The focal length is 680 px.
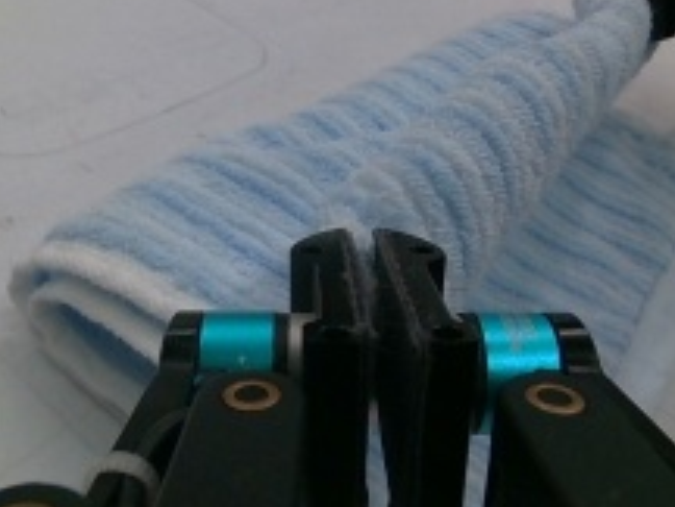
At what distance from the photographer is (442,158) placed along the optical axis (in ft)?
0.564

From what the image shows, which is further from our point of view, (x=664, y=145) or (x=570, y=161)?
(x=664, y=145)

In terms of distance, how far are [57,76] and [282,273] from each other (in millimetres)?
141

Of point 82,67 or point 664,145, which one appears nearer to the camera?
point 82,67

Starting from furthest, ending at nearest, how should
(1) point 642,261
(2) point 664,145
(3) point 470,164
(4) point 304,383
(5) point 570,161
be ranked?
(2) point 664,145 > (5) point 570,161 > (1) point 642,261 > (3) point 470,164 > (4) point 304,383

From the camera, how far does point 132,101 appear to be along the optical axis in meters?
0.242

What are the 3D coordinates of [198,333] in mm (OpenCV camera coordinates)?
(-17, 10, 82)

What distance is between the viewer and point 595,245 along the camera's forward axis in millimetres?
247

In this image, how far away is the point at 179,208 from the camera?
162 mm

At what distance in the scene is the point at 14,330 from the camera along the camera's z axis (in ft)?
0.517

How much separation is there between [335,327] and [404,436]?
0.015 meters

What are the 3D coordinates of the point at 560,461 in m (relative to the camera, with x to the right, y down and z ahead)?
(0.020, 0.019, 0.063)

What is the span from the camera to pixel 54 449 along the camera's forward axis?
0.139m

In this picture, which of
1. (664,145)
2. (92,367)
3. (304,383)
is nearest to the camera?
(304,383)

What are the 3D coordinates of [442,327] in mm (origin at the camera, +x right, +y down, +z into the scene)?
(12, 8, 78)

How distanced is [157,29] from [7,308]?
0.166m

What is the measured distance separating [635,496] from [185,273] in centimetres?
9.9

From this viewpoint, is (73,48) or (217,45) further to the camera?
(217,45)

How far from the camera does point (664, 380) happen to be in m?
0.207

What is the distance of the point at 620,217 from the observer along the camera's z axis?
266 mm

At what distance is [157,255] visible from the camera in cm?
14.0

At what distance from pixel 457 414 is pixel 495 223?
0.108 metres

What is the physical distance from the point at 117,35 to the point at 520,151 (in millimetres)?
175
